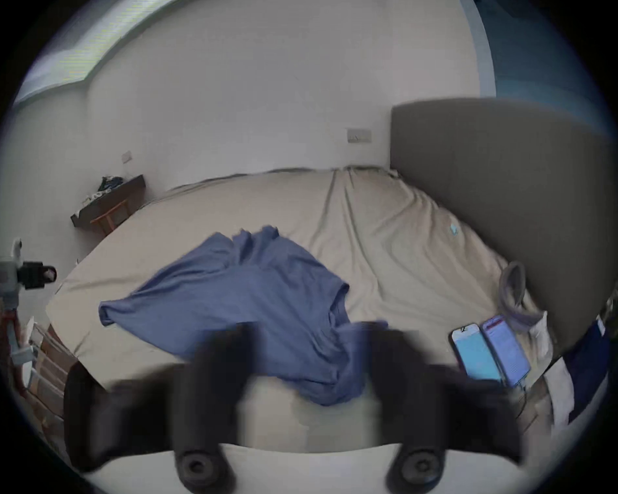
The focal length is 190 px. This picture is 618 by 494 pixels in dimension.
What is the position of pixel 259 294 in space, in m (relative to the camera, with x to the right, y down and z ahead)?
(-0.100, 0.098, 0.363)

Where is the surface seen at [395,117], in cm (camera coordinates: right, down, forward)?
(59.7, -89.6, 99.5)

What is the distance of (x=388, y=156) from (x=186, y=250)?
1.440 meters

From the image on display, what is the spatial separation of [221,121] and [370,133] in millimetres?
1117

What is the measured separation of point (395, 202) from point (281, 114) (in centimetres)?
100.5

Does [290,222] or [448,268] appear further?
[290,222]

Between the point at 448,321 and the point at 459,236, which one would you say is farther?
the point at 459,236

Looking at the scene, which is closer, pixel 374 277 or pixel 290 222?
pixel 374 277

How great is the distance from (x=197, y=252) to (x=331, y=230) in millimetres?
424

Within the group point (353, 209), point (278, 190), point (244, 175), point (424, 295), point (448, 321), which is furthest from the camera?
point (244, 175)

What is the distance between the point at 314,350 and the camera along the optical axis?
26.5cm

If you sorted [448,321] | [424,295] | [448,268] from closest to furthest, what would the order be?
[448,321] → [424,295] → [448,268]

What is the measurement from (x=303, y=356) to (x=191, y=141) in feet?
5.450

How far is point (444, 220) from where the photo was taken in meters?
0.597

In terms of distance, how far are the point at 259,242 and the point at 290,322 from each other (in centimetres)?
25.9

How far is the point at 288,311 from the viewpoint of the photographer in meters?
0.331

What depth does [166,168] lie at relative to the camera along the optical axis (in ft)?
4.133

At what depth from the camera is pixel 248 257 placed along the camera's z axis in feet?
1.553

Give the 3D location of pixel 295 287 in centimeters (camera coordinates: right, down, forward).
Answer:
(-2.8, 8.3, 37.5)

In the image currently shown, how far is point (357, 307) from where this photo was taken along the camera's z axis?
33.9cm

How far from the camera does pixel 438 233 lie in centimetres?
52.8

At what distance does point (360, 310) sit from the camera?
333mm

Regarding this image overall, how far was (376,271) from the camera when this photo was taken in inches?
16.38
